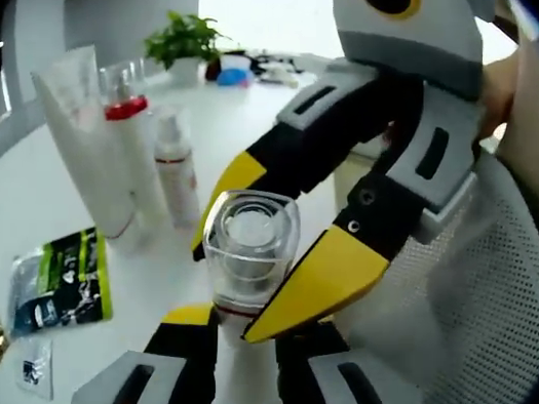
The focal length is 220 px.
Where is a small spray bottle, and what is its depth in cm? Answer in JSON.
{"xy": [177, 174], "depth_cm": 17.2}
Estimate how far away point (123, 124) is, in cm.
15.0
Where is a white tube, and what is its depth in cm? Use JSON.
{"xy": [85, 131], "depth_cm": 11.3}
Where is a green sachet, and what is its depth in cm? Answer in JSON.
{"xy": [65, 282], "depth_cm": 15.7}
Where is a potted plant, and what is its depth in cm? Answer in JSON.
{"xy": [187, 40], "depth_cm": 65.8}
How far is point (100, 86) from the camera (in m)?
0.127
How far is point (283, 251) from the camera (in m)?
0.067
